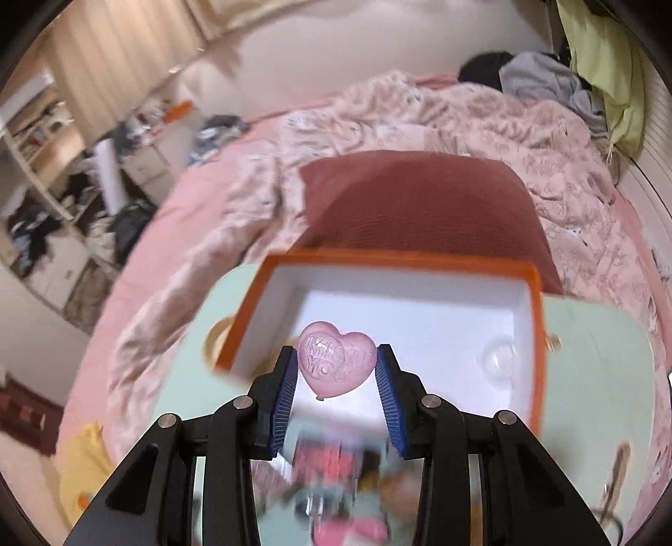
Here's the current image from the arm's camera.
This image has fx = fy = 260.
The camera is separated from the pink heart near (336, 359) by 4.4 inches.
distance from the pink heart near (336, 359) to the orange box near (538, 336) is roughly 5.4 inches
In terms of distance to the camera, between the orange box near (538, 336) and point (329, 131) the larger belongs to point (329, 131).
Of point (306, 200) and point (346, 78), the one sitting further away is point (346, 78).
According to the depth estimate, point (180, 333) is 15.9 inches from the camera.
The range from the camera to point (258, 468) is 6.7 inches.
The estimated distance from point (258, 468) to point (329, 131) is 33.1 inches.
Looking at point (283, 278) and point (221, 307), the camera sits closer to point (283, 278).
